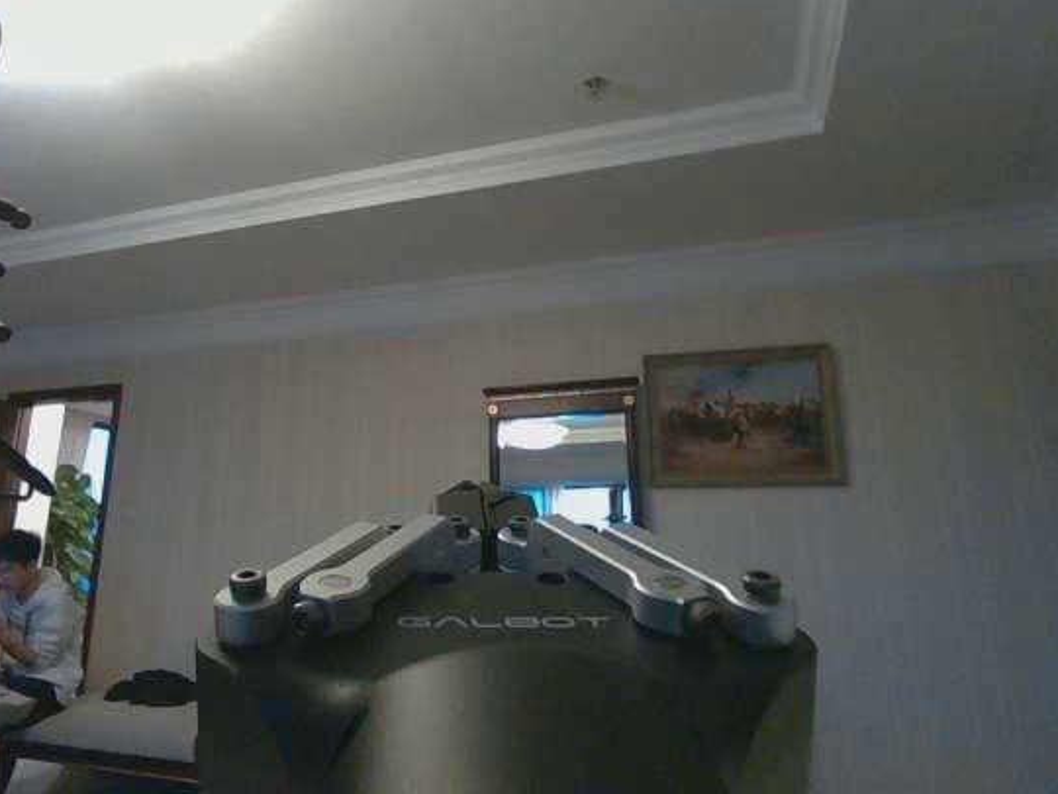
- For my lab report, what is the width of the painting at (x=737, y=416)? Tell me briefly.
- For the painting at (x=737, y=416), the width is 0.78 metres.
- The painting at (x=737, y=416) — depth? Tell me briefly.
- From the viewpoint of this photo, the painting at (x=737, y=416) is 3.43 metres away.
